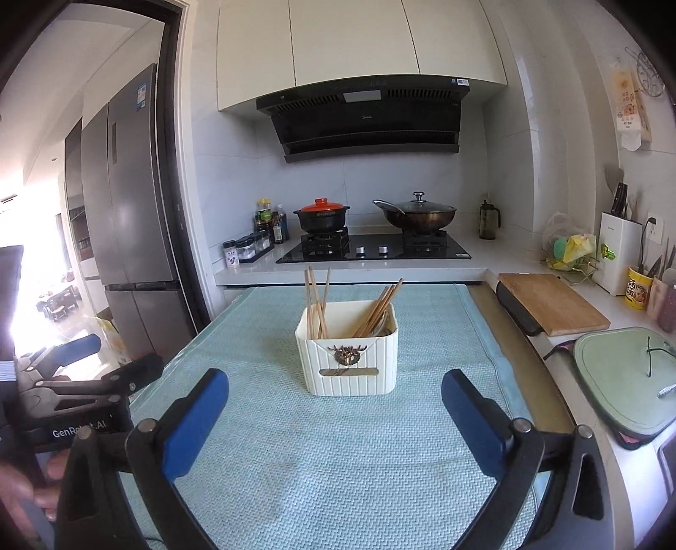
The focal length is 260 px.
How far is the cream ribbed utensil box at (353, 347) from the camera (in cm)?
40.7
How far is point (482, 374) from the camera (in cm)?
42.3
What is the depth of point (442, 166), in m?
1.148
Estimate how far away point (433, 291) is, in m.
0.772
